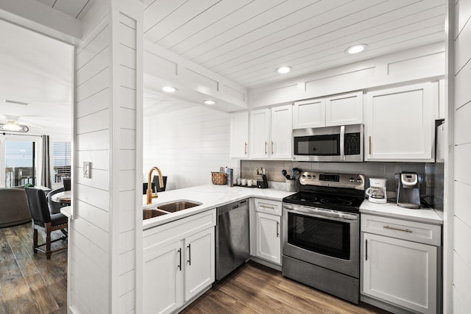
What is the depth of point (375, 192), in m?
2.188
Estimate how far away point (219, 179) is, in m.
3.484
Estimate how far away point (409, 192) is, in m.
2.004
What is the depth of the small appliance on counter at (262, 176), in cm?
313.7
